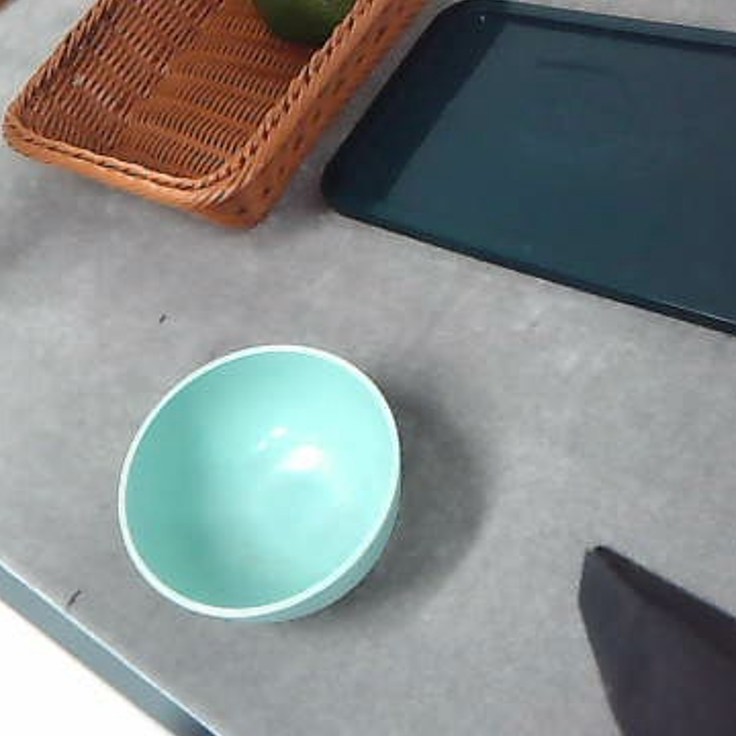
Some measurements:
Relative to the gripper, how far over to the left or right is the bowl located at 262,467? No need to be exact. My estimate is 9 mm right.
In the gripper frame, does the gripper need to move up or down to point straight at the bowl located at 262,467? Move the gripper down.
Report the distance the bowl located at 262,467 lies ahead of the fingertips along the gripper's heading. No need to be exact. Roughly 272 mm.
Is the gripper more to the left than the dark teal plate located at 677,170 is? Yes.
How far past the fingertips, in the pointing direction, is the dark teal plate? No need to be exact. 330 mm along the approach axis.
